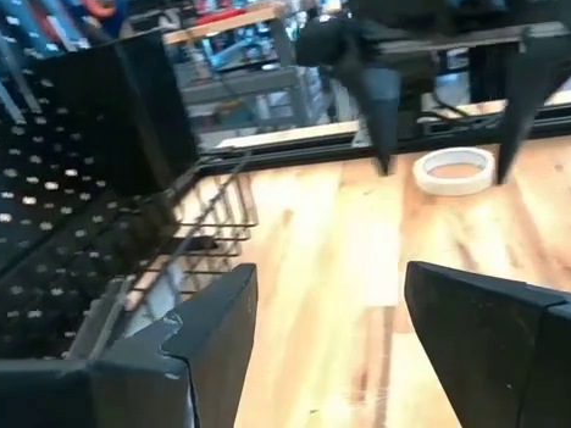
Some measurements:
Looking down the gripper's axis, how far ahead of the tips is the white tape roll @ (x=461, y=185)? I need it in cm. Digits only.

35.1

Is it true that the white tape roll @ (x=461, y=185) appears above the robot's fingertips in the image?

yes

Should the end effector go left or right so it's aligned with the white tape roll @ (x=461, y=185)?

right

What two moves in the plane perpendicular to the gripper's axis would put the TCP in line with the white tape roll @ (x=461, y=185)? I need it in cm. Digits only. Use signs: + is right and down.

(17.5, 7.4)

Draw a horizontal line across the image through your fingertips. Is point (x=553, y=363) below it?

yes

